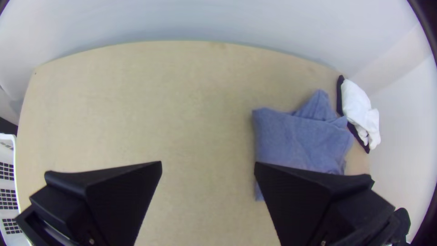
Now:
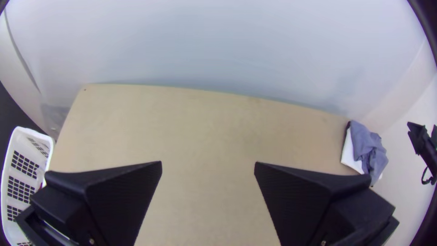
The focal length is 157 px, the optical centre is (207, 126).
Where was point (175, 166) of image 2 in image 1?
[116, 139]
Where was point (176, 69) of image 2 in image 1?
[116, 23]
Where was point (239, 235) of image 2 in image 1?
[204, 221]
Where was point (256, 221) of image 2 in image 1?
[226, 202]
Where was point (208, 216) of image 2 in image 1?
[161, 200]
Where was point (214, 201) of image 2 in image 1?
[166, 180]
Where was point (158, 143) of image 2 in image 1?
[97, 113]
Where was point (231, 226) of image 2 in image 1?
[193, 211]
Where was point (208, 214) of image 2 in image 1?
[161, 198]
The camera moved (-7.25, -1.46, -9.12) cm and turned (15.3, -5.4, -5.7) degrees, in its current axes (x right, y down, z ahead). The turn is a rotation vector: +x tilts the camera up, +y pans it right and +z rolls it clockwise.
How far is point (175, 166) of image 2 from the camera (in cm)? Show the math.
Match in image 1: (116, 139)
Lens distortion: too large to triangulate
Estimated depth ≈ 33.9 cm
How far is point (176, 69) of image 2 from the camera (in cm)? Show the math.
Match in image 1: (116, 23)
Lens distortion: too large to triangulate
Estimated depth ≈ 42.6 cm
